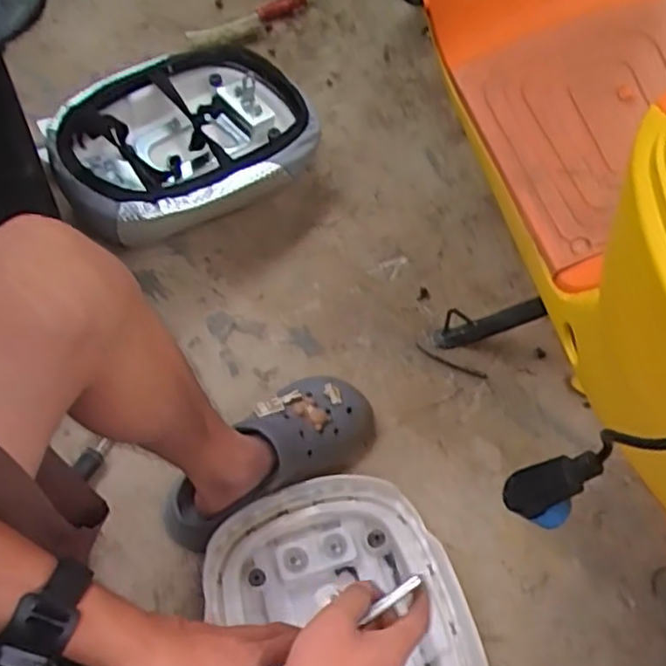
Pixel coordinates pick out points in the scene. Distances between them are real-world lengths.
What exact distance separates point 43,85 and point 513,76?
27.69 inches

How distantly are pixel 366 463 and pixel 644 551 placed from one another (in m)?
0.346

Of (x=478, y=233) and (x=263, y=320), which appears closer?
(x=263, y=320)

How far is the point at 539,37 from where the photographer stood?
81.1 centimetres

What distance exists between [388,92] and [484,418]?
0.554 metres

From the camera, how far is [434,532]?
78.7 centimetres

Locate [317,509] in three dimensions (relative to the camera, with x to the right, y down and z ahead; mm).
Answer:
(-18, 205, 795)

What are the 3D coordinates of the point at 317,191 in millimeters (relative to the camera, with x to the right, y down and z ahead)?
(-22, -201, 976)

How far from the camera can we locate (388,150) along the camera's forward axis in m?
1.026

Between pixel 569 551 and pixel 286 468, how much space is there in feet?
1.161

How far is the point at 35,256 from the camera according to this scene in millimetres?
427

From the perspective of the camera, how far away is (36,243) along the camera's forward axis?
1.424 ft

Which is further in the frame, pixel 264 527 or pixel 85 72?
pixel 85 72

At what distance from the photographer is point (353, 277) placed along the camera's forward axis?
944 millimetres

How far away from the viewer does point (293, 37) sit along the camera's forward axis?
107.8cm

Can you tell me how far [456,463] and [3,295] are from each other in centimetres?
58.4

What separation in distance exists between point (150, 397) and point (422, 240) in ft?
1.844

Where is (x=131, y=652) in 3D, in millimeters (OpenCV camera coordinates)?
(-123, 195, 413)

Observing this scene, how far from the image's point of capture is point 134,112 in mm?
938

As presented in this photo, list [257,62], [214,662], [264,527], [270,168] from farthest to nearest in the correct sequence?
1. [257,62]
2. [270,168]
3. [264,527]
4. [214,662]

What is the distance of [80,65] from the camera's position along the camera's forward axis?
3.560ft

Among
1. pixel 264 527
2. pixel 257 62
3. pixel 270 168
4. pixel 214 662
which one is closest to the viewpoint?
pixel 214 662

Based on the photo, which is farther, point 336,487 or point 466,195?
point 466,195
